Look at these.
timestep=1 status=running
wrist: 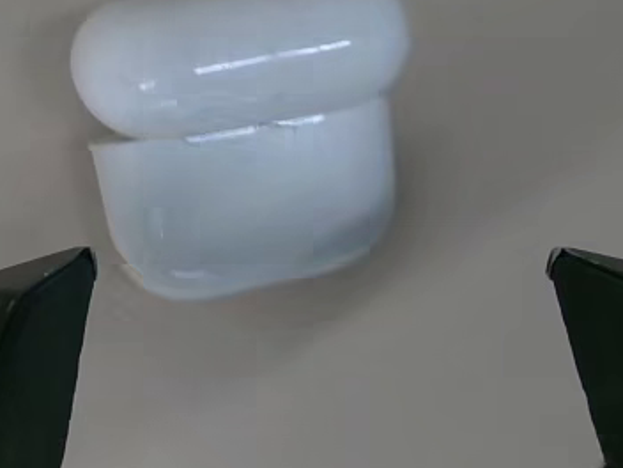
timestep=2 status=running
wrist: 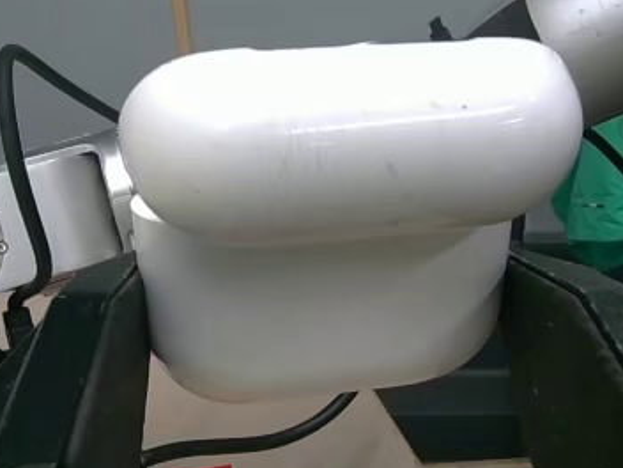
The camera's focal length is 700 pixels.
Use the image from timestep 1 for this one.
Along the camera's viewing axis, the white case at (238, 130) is 103 millimeters out.
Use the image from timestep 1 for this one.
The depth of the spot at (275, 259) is 108 millimeters.
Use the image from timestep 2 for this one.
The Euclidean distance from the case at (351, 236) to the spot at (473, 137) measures 18 millimeters.
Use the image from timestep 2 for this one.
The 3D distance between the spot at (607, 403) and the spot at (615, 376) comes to 3 millimeters.
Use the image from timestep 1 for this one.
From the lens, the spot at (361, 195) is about 111 millimeters away.
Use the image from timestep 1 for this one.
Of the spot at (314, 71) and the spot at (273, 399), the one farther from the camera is the spot at (273, 399).
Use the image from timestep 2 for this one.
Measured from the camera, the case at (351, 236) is 81 millimeters away.
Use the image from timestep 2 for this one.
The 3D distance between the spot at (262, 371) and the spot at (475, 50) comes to 49 millimeters.
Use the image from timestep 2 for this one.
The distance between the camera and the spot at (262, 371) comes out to 94 millimeters.
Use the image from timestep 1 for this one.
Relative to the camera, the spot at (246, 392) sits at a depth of 121 millimeters.
